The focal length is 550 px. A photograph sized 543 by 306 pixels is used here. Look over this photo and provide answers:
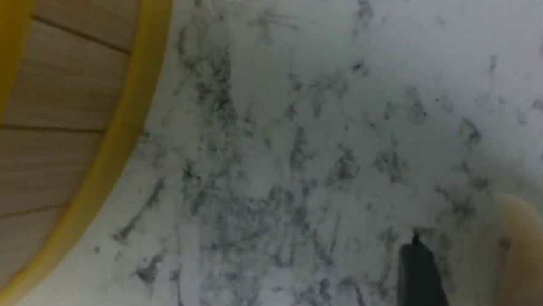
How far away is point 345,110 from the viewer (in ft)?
0.434

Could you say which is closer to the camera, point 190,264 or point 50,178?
point 50,178

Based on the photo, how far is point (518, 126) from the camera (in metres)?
0.125

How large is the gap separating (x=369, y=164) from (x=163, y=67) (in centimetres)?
5.7

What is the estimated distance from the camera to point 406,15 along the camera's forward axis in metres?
0.130

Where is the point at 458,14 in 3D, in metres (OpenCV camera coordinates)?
(0.044, -0.032, 0.128)

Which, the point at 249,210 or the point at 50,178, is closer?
the point at 50,178

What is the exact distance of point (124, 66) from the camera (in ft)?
0.406

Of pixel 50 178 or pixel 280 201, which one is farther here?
pixel 280 201

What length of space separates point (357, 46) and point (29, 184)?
0.077 meters

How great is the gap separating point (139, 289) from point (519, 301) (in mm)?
90

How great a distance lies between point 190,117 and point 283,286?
0.156 ft

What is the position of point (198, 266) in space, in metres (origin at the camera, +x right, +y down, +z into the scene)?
(-0.018, 0.028, 0.139)

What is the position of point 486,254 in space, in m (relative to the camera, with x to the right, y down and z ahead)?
(0.050, 0.023, 0.126)

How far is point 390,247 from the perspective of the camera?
13.0 centimetres

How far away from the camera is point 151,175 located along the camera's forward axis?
0.463 ft

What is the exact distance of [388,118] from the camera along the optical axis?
13.0cm

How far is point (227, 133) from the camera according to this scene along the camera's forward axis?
0.451 feet

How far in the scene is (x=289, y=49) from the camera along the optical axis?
0.135 m

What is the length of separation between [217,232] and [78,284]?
0.128 feet

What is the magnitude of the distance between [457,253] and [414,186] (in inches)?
0.72
